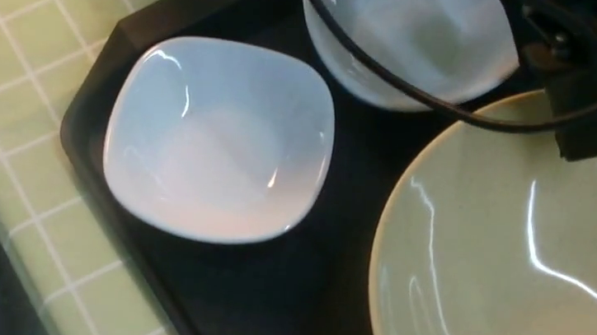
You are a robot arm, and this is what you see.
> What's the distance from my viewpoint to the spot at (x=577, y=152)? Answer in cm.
It's 36.8cm away.
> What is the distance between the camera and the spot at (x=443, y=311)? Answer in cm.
That's 40.5cm.
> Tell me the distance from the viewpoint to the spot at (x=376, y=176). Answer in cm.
The depth is 45.0cm.
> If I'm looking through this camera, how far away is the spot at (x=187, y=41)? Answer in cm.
45.1cm.
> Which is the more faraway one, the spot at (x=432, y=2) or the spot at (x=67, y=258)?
The more distant is the spot at (x=432, y=2).
